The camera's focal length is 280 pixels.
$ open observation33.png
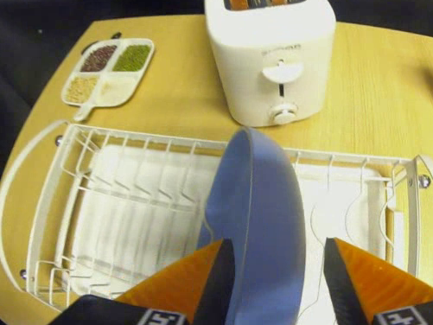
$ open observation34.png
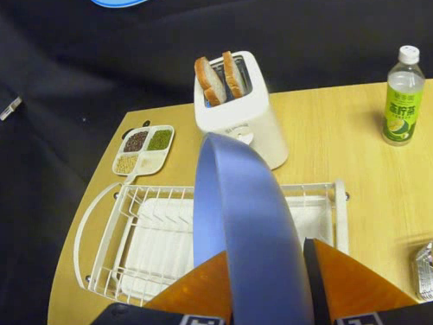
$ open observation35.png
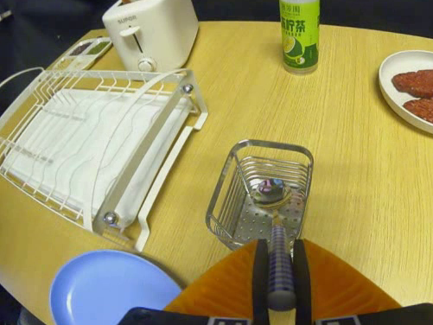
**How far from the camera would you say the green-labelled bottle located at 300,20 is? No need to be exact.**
~335 mm

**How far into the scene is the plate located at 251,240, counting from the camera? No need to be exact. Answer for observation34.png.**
~105 mm

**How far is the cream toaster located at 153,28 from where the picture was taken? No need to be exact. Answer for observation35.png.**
~407 mm

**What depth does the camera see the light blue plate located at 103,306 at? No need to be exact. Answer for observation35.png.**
~266 mm

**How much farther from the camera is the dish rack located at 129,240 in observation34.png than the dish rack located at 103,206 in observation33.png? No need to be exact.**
180 mm

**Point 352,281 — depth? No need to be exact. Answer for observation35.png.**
~95 mm

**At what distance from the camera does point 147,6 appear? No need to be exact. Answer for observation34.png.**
~526 mm

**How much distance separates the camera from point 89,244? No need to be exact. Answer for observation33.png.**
~309 mm

